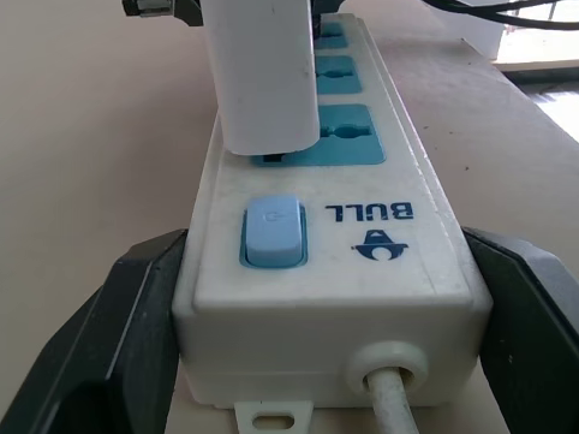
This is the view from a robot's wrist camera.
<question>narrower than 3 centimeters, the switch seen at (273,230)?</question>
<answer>yes</answer>
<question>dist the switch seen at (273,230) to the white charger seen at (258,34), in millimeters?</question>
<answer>37 millimeters</answer>
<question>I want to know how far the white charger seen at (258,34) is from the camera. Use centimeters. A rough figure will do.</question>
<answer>9 centimeters</answer>
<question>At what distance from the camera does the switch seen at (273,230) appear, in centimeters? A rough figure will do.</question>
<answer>9 centimeters</answer>
